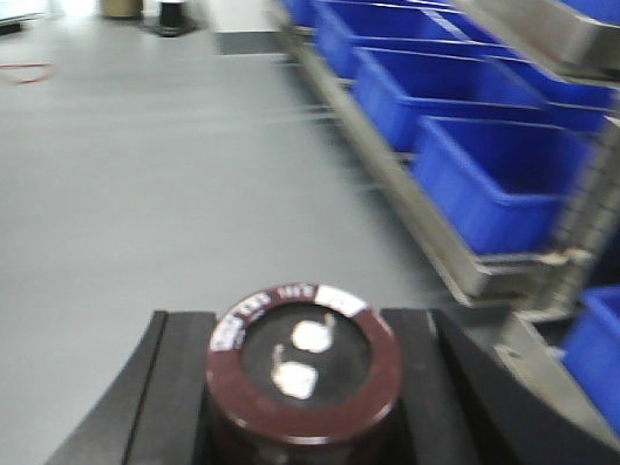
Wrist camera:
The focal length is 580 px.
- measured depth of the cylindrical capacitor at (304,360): 9 centimetres.
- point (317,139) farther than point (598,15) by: 138 centimetres.
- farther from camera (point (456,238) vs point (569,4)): Point (456,238).
